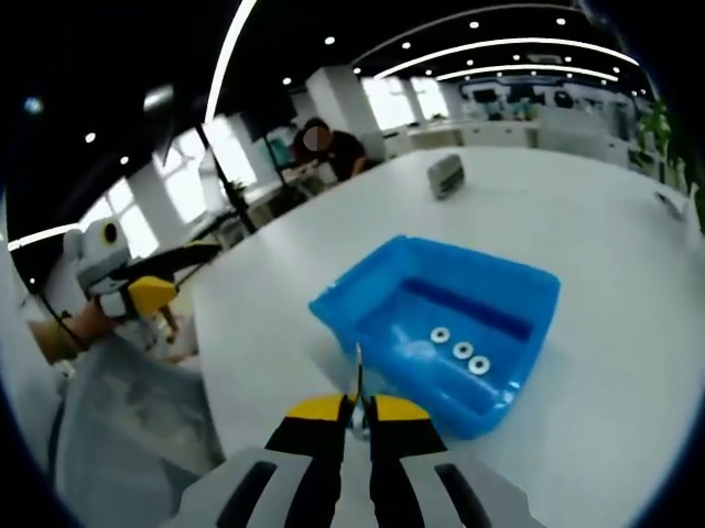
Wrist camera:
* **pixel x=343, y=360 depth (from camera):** 204 millimeters
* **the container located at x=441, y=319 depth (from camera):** 199 millimeters
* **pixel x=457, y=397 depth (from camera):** 136 millimeters
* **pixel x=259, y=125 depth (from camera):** 1393 millimeters
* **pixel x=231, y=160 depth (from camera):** 3246 millimeters
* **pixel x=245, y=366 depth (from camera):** 236 millimeters
